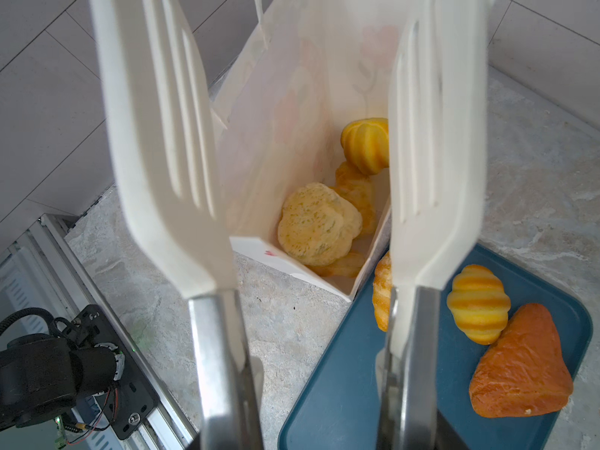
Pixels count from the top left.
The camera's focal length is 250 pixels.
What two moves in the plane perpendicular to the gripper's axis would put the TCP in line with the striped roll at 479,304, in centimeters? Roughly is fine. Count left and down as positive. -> -19, 11
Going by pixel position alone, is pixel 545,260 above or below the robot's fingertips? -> Above.
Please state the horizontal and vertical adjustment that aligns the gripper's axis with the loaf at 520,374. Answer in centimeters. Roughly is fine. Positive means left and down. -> -23, 17
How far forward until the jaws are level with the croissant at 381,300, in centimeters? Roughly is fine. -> 20
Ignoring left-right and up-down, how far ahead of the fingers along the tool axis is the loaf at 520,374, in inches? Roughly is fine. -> 5
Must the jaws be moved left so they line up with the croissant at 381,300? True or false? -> False.
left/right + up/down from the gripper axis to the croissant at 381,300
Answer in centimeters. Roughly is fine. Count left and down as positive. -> -8, 13
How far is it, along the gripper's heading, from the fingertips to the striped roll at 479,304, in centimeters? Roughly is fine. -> 18
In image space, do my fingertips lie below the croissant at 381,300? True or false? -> True.
